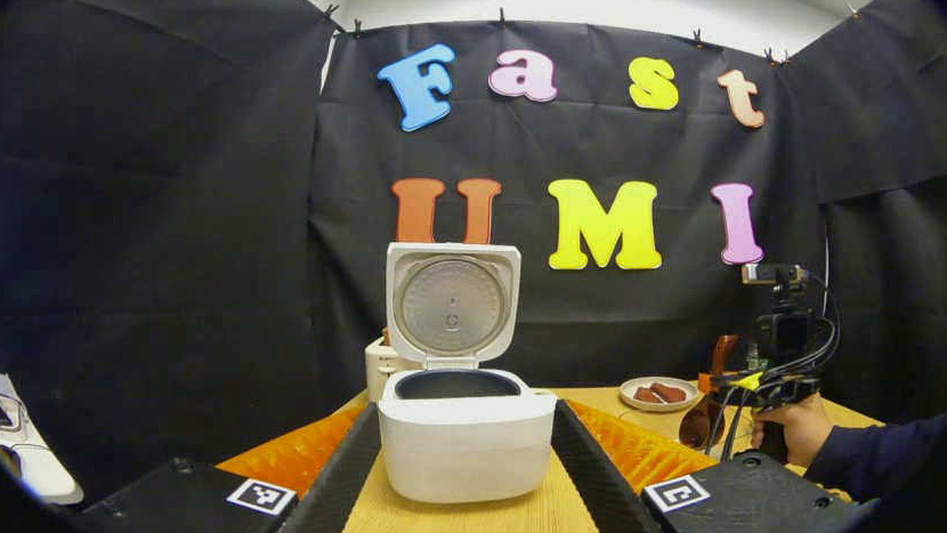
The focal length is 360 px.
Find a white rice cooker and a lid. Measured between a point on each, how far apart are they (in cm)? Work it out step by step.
White rice cooker: pixel (464, 421), depth ≈ 35.2 cm
Lid: pixel (450, 279), depth ≈ 61.2 cm
Offset across the image ≈ 15.8 cm
Depth offset = 61.2 - 35.2 = 26.0 cm
Distance = √(offset across the image² + depth offset²) = √(15.8² + 26.0²) = 30.4 cm
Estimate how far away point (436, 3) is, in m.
1.502
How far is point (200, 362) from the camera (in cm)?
64.1
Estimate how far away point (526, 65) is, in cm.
107.9
